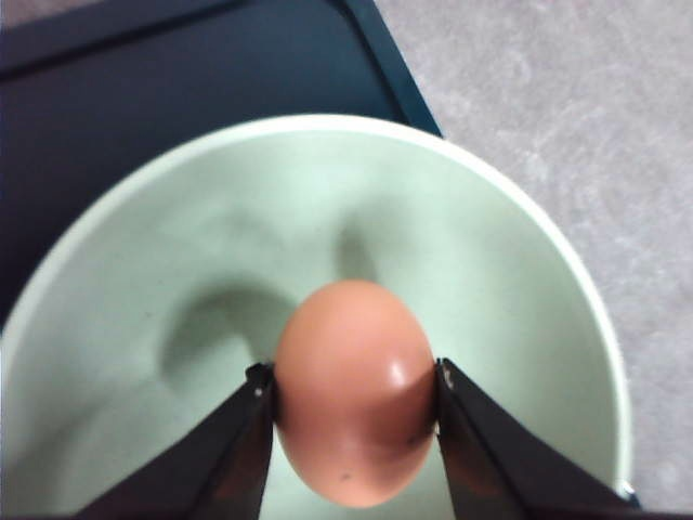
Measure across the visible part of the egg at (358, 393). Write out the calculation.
True span: about 3.7 cm
Endpoints: (277, 393), (434, 393)
Span in pixels = 434 - 277 = 157 px
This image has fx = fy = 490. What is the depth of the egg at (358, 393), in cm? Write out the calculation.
Depth = focal length * true span / span in pixels = 490 * 3.7 / 157 = 11.5 cm
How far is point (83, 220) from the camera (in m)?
0.095
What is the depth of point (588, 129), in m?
0.205
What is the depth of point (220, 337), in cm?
14.7
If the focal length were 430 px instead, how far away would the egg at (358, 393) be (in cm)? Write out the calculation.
Depth = focal length * true span / span in pixels = 430 * 3.7 / 157 = 10.1 cm
